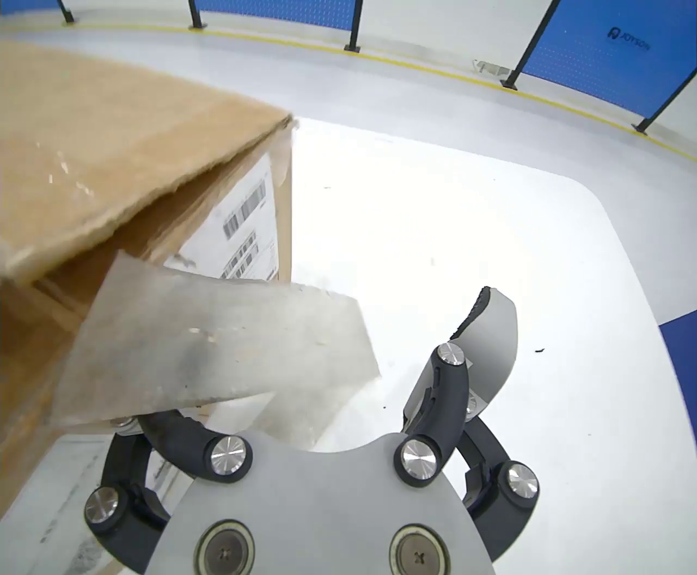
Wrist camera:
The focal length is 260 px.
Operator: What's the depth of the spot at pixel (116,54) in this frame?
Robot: 184.5 cm
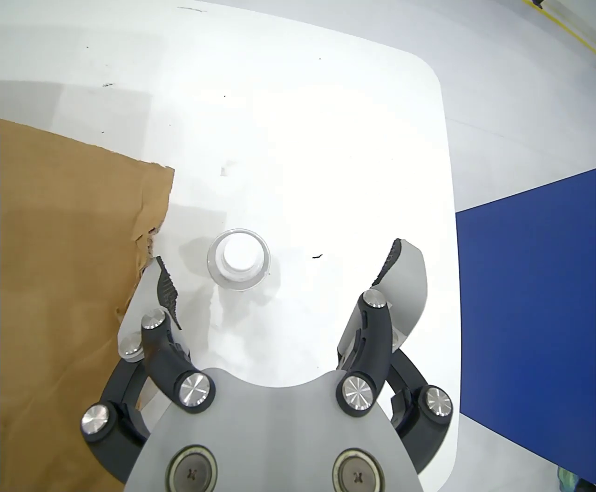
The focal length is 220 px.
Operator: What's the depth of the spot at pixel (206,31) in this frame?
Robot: 26.3 cm
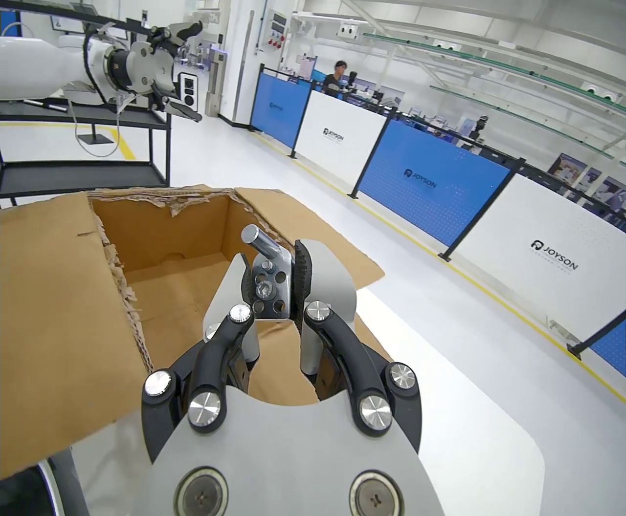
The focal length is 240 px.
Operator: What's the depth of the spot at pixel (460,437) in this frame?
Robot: 37.9 cm
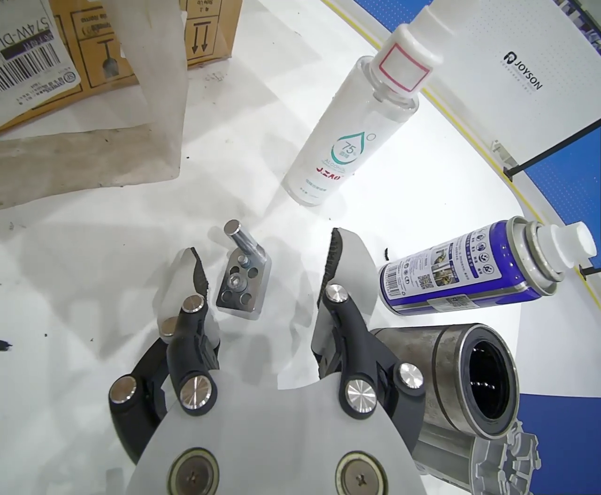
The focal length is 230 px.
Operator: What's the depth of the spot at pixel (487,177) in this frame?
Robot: 189.3 cm
